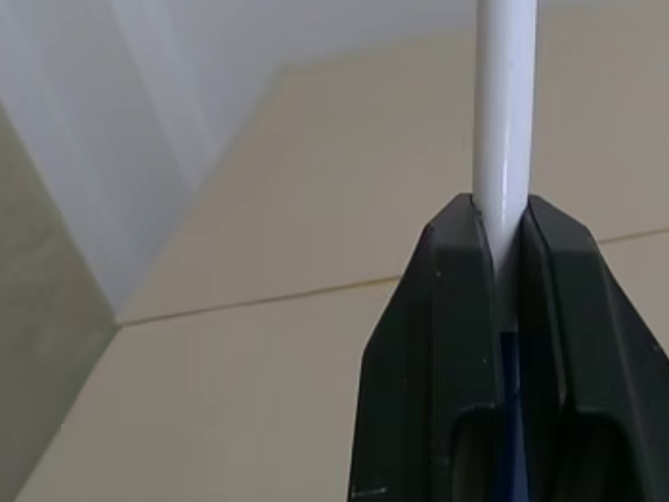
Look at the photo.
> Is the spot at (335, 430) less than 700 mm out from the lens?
Yep
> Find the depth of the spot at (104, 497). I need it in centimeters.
46 cm
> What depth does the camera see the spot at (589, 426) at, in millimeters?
80 mm
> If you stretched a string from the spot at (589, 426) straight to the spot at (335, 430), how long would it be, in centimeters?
35 cm
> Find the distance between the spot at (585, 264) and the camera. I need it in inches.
4 in
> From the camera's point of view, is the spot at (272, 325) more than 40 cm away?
Yep
